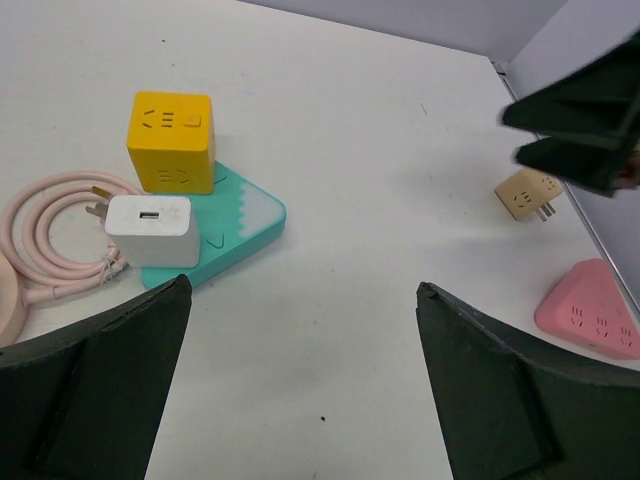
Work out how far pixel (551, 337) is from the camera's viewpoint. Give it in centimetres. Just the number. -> 48
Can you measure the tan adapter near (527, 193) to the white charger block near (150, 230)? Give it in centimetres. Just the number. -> 49
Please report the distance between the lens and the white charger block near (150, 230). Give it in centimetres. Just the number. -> 26
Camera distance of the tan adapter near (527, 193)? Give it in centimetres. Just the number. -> 53
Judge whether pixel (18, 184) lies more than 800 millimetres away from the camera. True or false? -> false
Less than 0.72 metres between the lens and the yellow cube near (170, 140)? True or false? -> true
